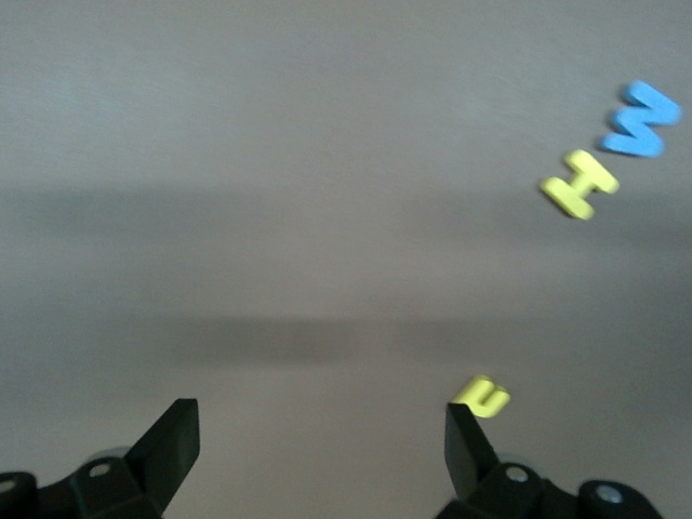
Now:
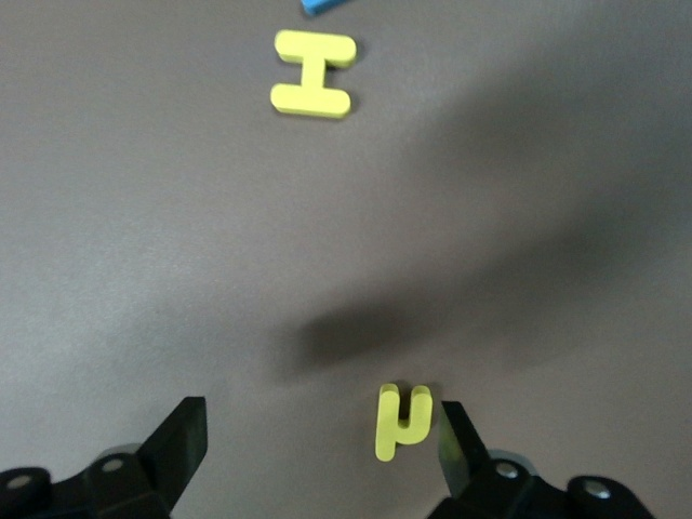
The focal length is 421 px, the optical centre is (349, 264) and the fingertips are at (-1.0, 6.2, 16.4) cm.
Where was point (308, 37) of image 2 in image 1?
[595, 164]
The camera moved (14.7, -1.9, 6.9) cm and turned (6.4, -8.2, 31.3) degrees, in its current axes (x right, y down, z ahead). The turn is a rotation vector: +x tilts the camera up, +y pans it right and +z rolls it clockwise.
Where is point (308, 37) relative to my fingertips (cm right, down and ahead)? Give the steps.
Match in image 1: (595, 164)
Lens distortion: small
Without the rotation = (595, 164) rotated by (-6.4, 8.2, -31.3) degrees = (586, 70)
Disparity in x = 586 - 308 = 278 px
Pixels from centre = 586 - 349 = 237 px
Depth = (focal length * move right - pixels from centre * move ahead) / disparity = (421 * 14.7 - 237 * 6.9) / 278 = (6188.7 - 1635.3) / 278 = 4553.4 / 278 = 16.4 cm
Right of the camera = (x - centre x) * depth / focal length = (308 - 349) * 16.4 / 421 = -1.6 cm
Down from the camera = (y - centre y) * depth / focal length = (37 - 264) * 16.4 / 421 = -8.8 cm
Offset = (right, down, depth) - fingertips = (-1.6, -8.8, 16.4) - (-1.0, 6.2, 16.4) = (-0.6, -15.0, 0.0) cm
Between the fingers? no
